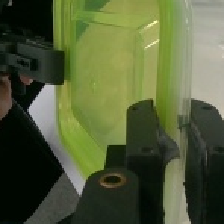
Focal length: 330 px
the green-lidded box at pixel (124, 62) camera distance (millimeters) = 185
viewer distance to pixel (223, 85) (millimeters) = 164
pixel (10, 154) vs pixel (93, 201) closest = pixel (93, 201)
